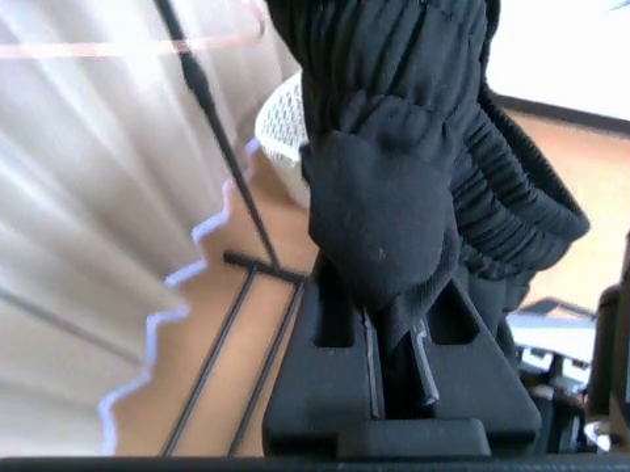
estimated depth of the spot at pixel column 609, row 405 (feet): 1.3
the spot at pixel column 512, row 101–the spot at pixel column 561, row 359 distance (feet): 3.5
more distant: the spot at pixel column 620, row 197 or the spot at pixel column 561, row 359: spot at pixel column 620, row 197
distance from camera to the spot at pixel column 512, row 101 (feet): 5.2
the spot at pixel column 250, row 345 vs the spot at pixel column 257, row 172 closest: spot at pixel column 250, row 345
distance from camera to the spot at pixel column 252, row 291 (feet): 4.6
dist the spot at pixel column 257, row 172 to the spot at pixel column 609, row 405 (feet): 4.6
